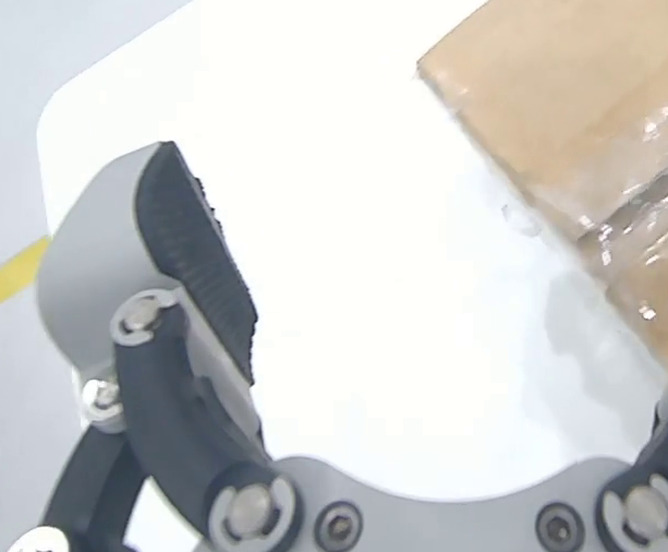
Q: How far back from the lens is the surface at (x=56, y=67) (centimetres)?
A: about 159 centimetres
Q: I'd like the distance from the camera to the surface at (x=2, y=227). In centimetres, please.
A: about 157 centimetres
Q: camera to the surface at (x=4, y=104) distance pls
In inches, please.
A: about 65 inches
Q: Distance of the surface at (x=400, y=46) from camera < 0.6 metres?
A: yes
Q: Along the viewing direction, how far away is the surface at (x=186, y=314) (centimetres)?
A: about 9 centimetres
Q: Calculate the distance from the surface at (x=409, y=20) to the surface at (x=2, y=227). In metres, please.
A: about 1.49 metres
